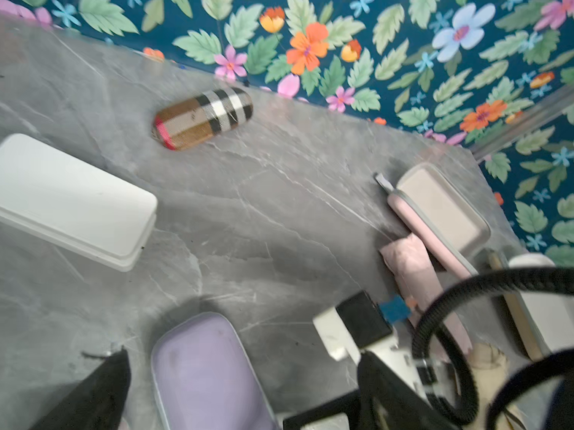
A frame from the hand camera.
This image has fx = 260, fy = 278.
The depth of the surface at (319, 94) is 53.9 cm.
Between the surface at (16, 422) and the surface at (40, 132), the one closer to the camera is the surface at (16, 422).
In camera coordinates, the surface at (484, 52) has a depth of 55.2 cm.
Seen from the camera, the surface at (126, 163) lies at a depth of 29.2 cm.
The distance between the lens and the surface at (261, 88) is 48.9 cm.
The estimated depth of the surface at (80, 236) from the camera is 19.4 cm.
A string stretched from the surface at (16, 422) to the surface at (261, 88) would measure 52.1 cm.
